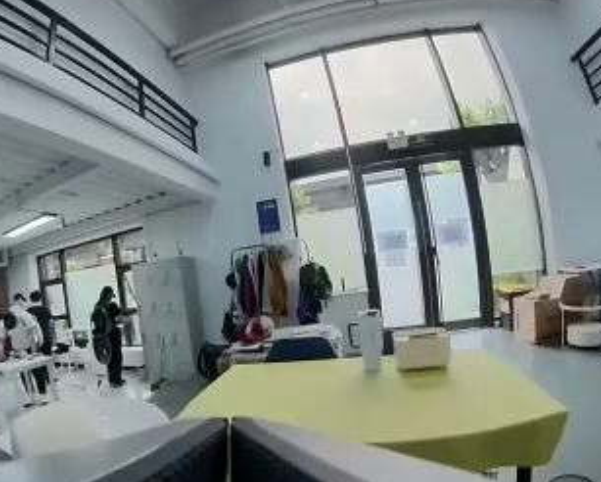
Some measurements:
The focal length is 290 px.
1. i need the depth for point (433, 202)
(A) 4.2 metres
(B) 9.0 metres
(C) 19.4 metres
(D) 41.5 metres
A
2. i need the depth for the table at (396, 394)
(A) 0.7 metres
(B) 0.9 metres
B
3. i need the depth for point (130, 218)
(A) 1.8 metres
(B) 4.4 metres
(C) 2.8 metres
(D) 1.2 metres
B
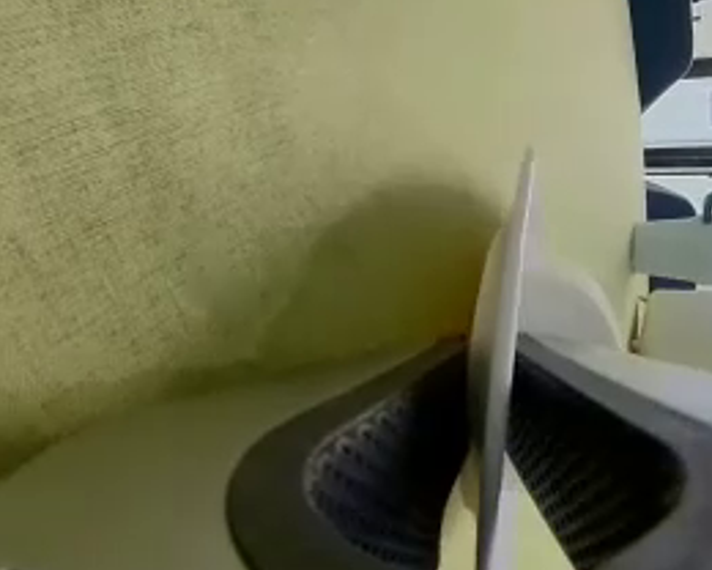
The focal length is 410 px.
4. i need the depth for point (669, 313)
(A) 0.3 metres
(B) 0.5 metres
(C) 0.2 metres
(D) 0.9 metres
B
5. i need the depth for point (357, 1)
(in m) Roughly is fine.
0.1 metres
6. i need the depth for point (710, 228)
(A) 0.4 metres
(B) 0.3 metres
A
